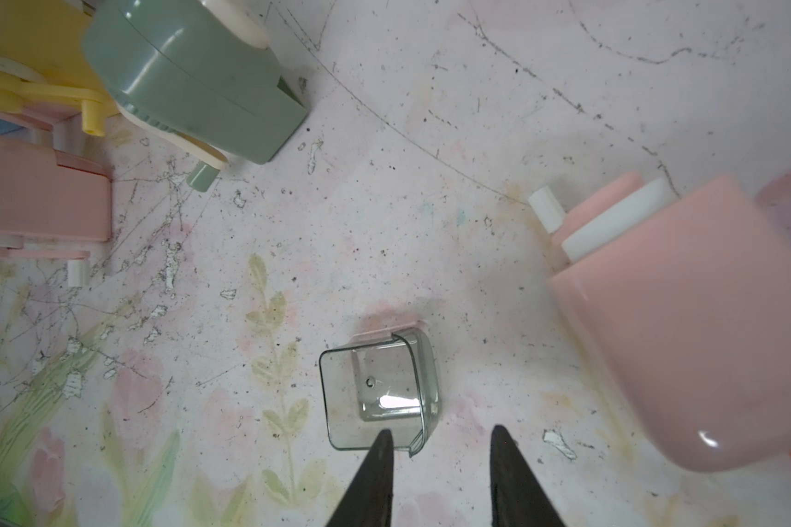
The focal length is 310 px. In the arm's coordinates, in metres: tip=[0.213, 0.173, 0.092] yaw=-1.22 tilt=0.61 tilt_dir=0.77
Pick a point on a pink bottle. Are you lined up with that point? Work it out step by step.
Pink bottle: pixel (739, 360)
Where the gripper would land if it went straight down: (479, 380)
Offset right in the picture ≈ 0.078 m
Offset up in the picture ≈ 0.029 m
Picture right, in the arm's axes = (cos(yaw), sin(yaw)) = (cos(-1.22), sin(-1.22)) = (0.344, -0.939)
Picture up, in the arm's axes = (-sin(yaw), cos(yaw)) = (0.939, 0.344)
Move = offset right × picture right + offset up × picture up = 0.078 × (0.344, -0.939) + 0.029 × (0.939, 0.344) = (0.054, -0.063) m
Goal = tip + move = (0.213, 0.173) + (0.054, -0.063) = (0.267, 0.110) m
Length of the move = √(0.054² + (-0.063)²) = 0.083 m
Lined up (within 0.02 m)? 0.083 ≥ 0.02, so no
